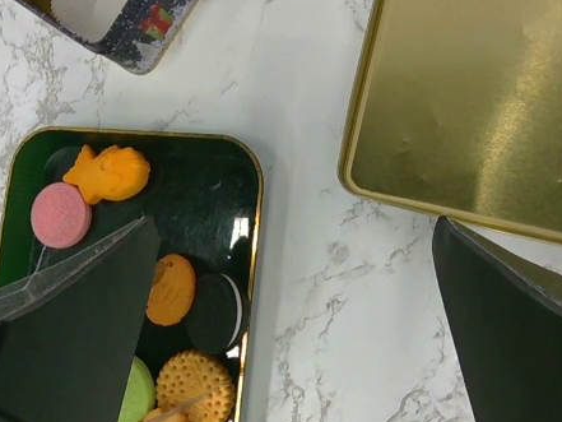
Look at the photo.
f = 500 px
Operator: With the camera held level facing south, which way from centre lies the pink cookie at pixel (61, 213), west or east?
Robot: east
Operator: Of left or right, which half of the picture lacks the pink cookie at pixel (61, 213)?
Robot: right
